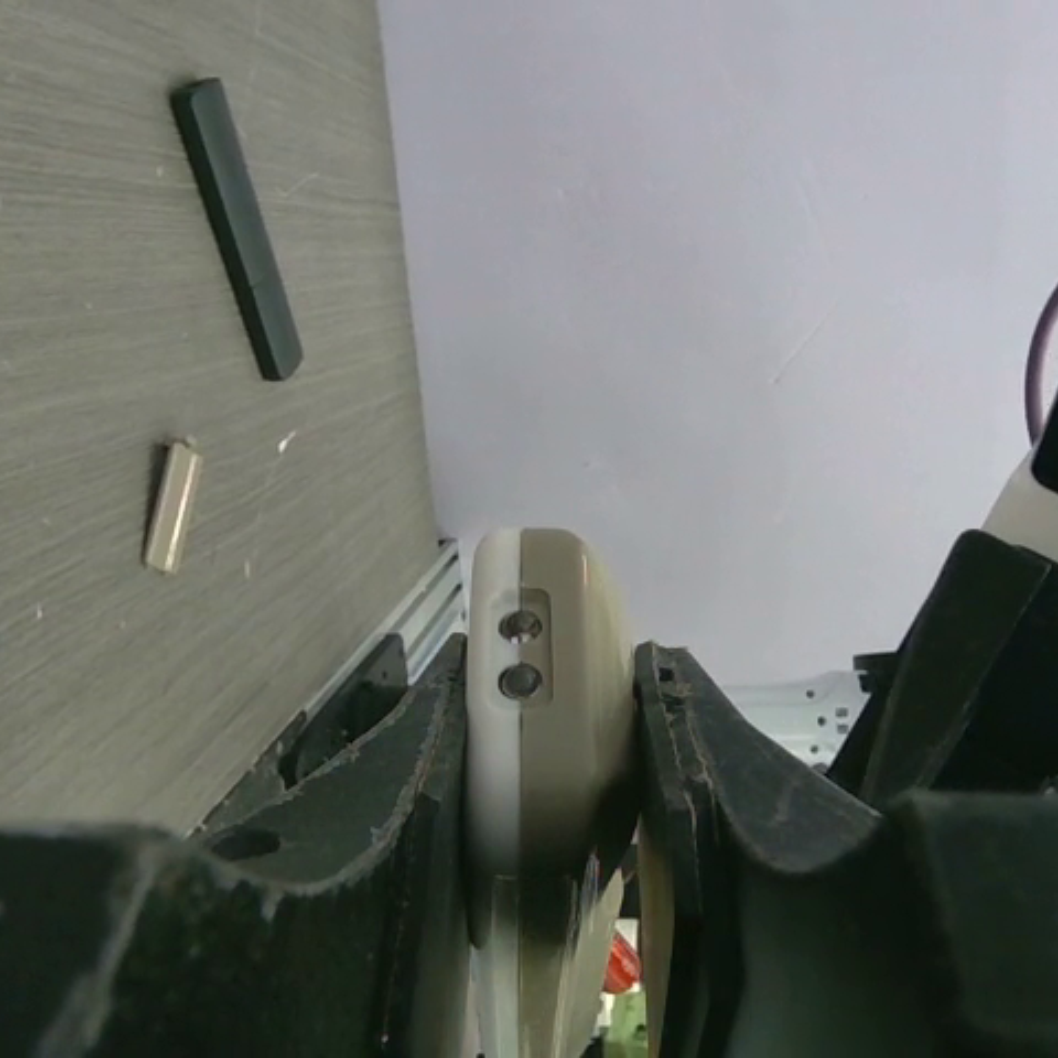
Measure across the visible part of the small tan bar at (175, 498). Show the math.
True size: about 6.1 cm
Edges: (159, 571), (190, 438)
Size in the image = sqrt((190 - 159)^2 + (571 - 438)^2) = 137 px
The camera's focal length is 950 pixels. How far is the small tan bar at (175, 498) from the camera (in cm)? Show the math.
Distance from the camera = focal length * true size / size in the image = 950 * 6.1 / 137 = 42.3 cm
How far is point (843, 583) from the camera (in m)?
0.879
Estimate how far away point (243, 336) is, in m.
0.501
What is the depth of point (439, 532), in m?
0.891
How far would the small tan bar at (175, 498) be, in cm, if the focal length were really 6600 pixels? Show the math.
Distance from the camera = focal length * true size / size in the image = 6600 * 6.1 / 137 = 293.9 cm
